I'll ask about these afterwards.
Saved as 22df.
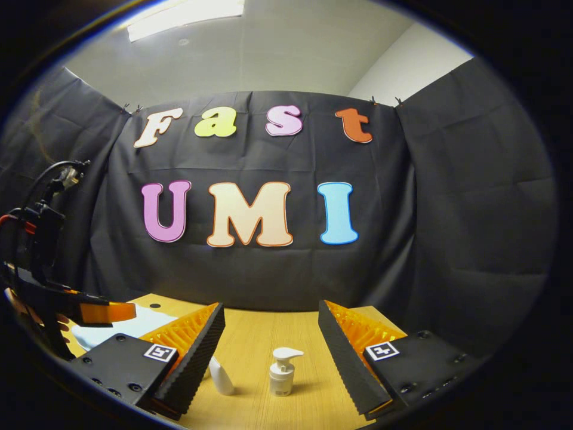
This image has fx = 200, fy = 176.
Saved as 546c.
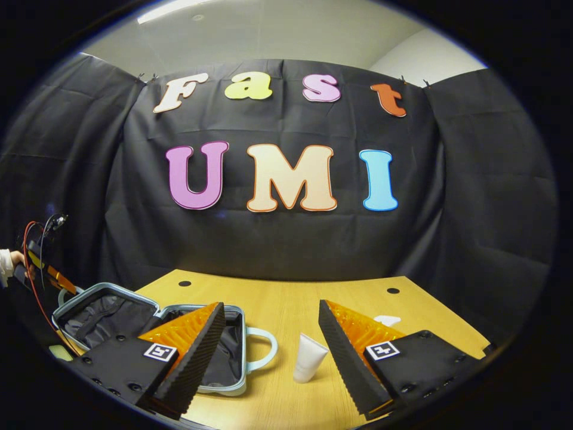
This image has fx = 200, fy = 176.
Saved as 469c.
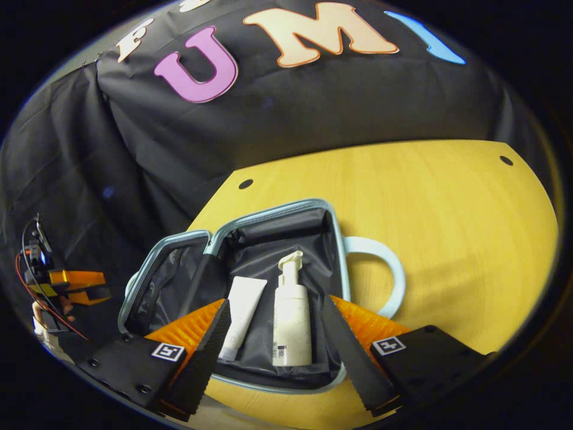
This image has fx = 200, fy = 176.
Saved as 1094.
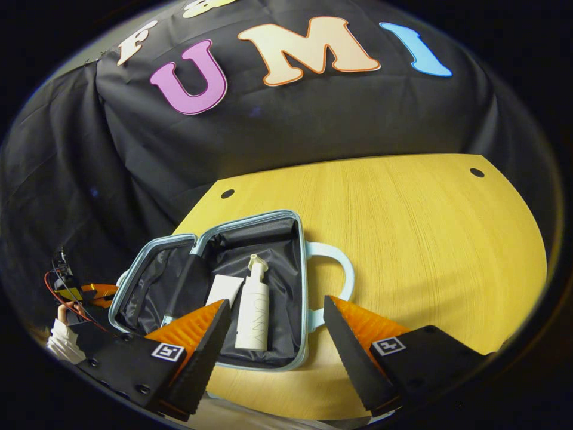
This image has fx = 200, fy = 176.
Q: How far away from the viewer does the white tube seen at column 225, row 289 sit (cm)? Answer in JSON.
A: {"value_cm": 34.8}
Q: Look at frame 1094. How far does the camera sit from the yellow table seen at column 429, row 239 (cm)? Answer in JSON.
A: {"value_cm": 30.8}
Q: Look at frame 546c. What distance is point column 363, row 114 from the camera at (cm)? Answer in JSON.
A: {"value_cm": 83.4}
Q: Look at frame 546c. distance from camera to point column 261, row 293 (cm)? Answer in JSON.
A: {"value_cm": 70.0}
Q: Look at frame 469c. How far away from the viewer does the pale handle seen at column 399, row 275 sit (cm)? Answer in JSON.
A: {"value_cm": 19.3}
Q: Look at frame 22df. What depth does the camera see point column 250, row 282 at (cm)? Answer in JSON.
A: {"value_cm": 81.2}
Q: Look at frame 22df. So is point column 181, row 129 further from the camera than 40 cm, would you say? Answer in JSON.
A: {"value": true}
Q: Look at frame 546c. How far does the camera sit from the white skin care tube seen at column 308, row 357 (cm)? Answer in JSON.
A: {"value_cm": 22.7}
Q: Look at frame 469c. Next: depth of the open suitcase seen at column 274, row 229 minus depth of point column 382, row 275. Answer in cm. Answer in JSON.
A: {"value_cm": 11.1}
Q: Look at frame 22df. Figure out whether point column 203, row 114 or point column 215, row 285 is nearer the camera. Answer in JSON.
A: {"value": "point column 215, row 285"}
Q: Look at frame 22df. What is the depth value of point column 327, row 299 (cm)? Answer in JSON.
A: {"value_cm": 82.3}
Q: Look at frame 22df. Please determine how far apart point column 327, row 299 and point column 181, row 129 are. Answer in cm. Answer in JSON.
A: {"value_cm": 132.8}
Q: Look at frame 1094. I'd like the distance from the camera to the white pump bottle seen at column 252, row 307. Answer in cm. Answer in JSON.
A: {"value_cm": 27.0}
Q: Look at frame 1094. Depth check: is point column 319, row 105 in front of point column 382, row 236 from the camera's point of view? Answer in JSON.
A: {"value": false}
